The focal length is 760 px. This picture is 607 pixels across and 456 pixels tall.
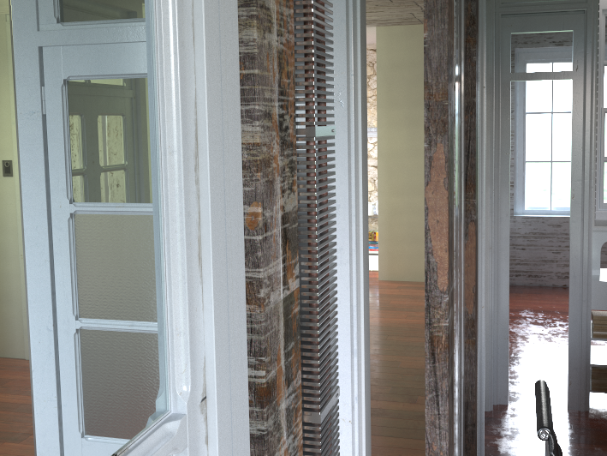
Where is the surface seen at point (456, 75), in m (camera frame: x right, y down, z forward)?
(0.58, -0.58, 2.83)

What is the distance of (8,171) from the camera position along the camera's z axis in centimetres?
51

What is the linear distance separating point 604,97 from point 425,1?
3.35 m

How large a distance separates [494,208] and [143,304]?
4427mm

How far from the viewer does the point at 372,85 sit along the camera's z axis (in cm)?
1081

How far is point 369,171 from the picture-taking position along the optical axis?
11.0m

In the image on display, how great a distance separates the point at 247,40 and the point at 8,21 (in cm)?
38

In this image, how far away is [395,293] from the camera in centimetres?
837

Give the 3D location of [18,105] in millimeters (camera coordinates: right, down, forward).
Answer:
(-194, -84, 518)

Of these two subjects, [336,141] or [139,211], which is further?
[336,141]

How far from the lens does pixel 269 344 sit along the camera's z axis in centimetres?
92

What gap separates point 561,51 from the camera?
4.71m

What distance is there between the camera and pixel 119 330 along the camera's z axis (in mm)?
656

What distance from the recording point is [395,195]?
8896 mm

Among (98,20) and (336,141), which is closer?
(98,20)

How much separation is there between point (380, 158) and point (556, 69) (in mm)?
4211

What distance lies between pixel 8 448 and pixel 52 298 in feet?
0.35

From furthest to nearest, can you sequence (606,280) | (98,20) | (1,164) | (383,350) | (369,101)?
(369,101) > (383,350) > (606,280) > (98,20) > (1,164)

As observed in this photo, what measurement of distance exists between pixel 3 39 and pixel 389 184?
27.9ft

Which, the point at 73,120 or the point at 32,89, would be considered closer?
the point at 32,89

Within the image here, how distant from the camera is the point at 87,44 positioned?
0.60 m

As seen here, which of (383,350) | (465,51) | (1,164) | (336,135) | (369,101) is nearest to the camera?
(1,164)

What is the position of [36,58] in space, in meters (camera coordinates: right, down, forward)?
(-0.19, -0.12, 0.53)
